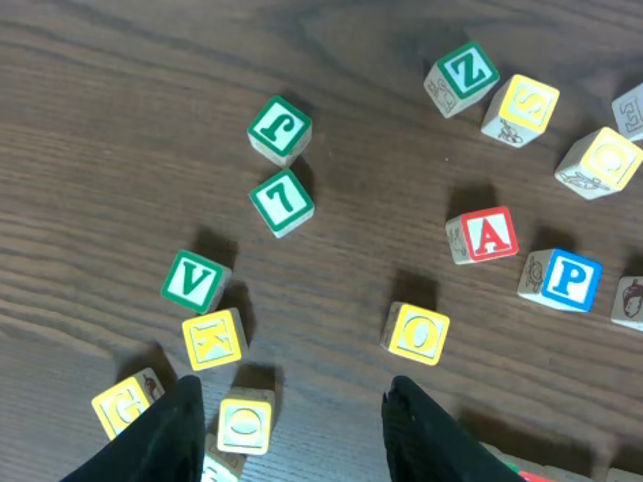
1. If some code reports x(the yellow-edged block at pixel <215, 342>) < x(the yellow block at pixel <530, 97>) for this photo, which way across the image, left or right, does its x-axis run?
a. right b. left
a
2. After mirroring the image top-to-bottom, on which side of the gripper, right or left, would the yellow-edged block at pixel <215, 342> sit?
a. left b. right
a
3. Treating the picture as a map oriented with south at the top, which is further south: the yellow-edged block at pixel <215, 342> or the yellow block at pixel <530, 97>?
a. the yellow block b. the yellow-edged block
a
